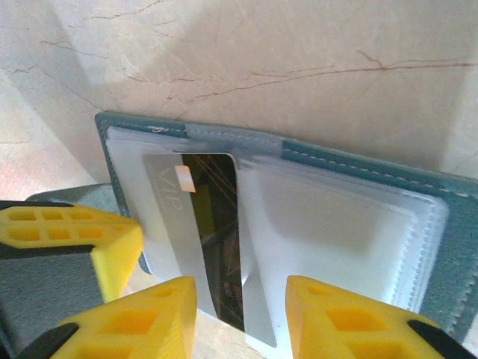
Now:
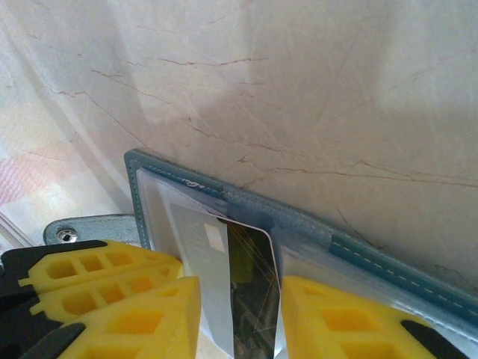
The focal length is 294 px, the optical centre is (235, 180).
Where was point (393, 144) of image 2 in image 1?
[270, 51]
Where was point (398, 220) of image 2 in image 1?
[288, 119]
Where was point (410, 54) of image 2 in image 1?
out of view
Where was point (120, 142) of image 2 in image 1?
[73, 108]
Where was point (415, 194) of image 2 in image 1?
[294, 92]
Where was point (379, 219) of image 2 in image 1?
[275, 122]
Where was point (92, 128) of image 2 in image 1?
[47, 100]
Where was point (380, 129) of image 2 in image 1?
[258, 39]
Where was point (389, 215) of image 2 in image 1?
[281, 117]
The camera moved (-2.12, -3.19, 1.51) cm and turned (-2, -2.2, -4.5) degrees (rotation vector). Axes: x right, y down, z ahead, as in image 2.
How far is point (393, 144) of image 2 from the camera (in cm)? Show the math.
In image 1: (270, 51)
Lens distortion: small
Corrected for the turn = (270, 51) rotated by (2, 2.2, 4.5) degrees = (293, 41)
Disparity in y = 41 - 144 = -103 px
Pixels from centre = 41 - 180 = -139 px
Depth = (focal length * move down - pixels from centre * move ahead) / disparity = (294 * (-3.19) - (-139) * 1.51) / (-103) = (-937.86 - (-209.89)) / (-103) = -727.97 / (-103) = 7.1 cm
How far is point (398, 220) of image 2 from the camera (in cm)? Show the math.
In image 1: (288, 119)
Lens distortion: small
Corrected for the turn = (288, 119) rotated by (2, 2.2, 4.5) degrees = (305, 113)
Disparity in y = 113 - 220 = -107 px
Pixels from centre = 113 - 180 = -67 px
Depth = (focal length * move down - pixels from centre * move ahead) / disparity = (294 * (-3.19) - (-67) * 1.51) / (-107) = (-937.86 - (-101.17)) / (-107) = -836.69 / (-107) = 7.8 cm
